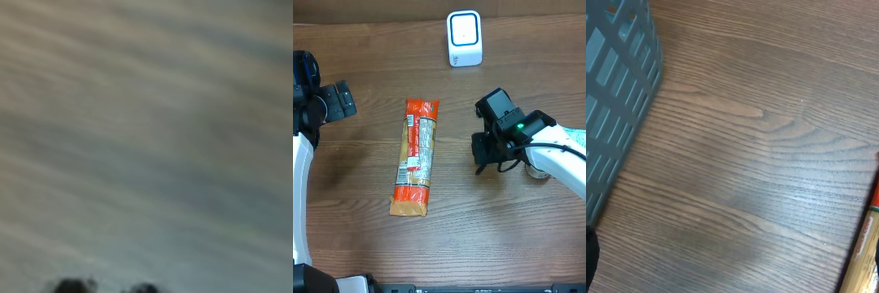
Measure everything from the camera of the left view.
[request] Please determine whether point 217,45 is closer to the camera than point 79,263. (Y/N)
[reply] Y.
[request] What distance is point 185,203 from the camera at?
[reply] Approximately 16.8 centimetres.
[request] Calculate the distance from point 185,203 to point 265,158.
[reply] Approximately 2.4 centimetres.
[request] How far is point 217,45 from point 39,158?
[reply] Approximately 5.6 centimetres.
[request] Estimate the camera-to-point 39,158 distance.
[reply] Approximately 17.5 centimetres.
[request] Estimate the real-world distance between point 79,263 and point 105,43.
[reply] Approximately 6.1 centimetres.
